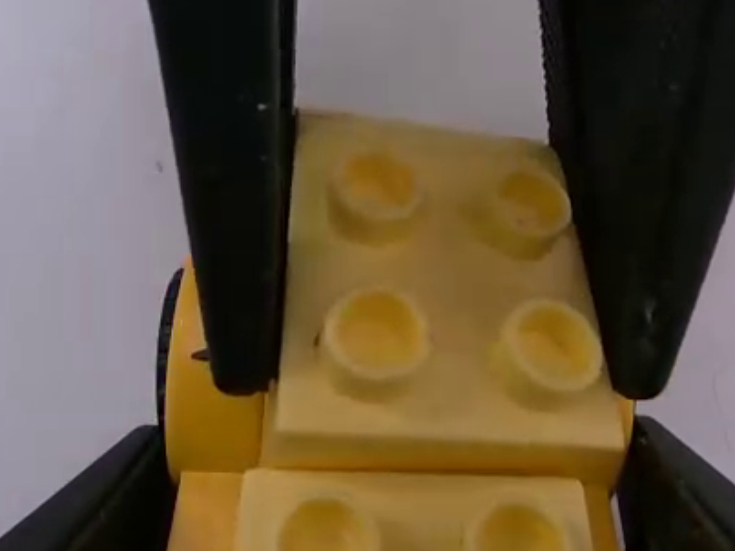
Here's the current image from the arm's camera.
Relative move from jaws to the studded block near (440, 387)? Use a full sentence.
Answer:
Relative to the jaws and in their own frame, the studded block near (440, 387) is 0 cm right, 3 cm up and 2 cm back.
